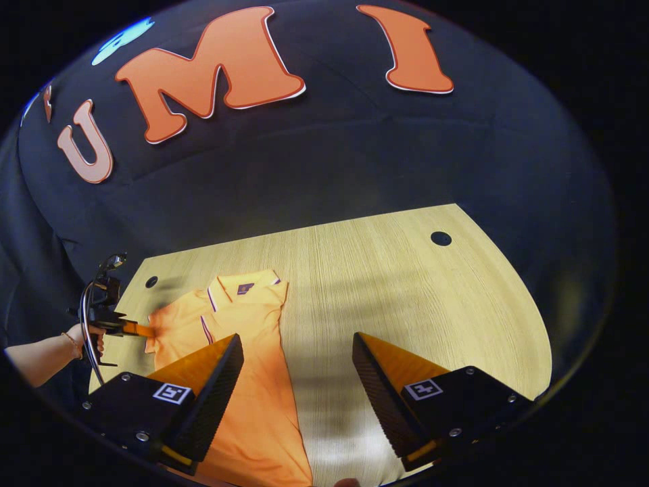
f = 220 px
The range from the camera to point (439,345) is 26.4 cm.
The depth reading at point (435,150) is 40.9 cm.
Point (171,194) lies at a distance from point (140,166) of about 12.7 cm.
